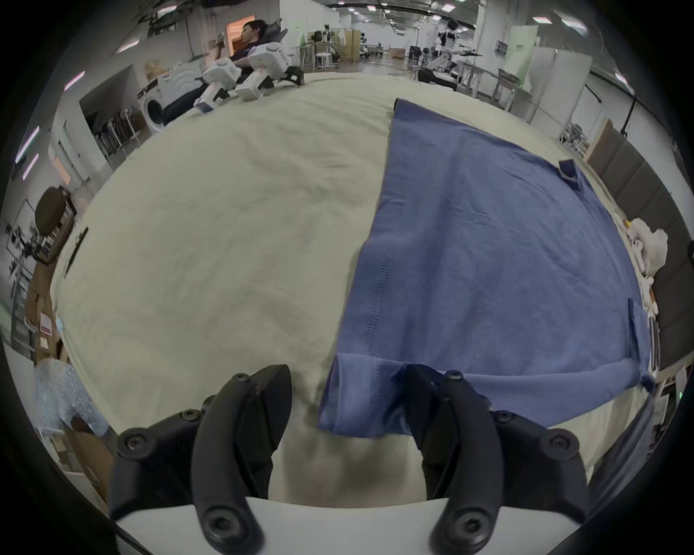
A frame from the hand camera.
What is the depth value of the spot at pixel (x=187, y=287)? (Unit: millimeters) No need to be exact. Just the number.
123

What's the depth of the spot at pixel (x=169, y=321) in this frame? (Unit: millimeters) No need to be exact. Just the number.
110

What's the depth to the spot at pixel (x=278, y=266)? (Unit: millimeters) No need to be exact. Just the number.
131

